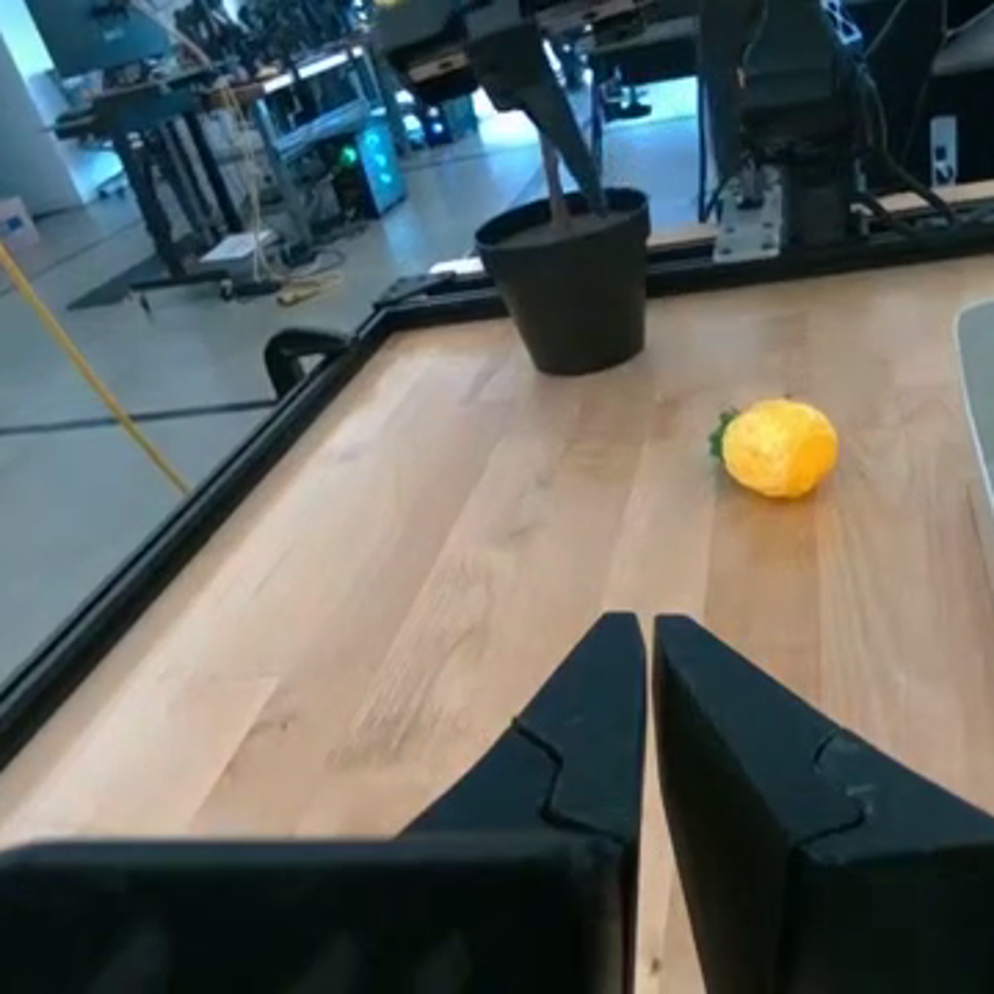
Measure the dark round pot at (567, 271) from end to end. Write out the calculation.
True size ≈ 9.7 cm
Edges: (502, 300), (646, 269)
Apparent size = √((646 - 502)² + (300 - 269)²) = 147 px
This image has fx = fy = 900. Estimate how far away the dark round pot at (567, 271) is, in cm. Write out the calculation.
Distance = focal length · true size / apparent size = 900 · 9.7 / 147 = 59.4 cm
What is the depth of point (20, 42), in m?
5.223
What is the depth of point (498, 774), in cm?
6.7
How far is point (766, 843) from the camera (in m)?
0.065
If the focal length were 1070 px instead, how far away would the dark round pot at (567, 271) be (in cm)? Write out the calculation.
Distance = focal length · true size / apparent size = 1070 · 9.7 / 147 = 70.6 cm
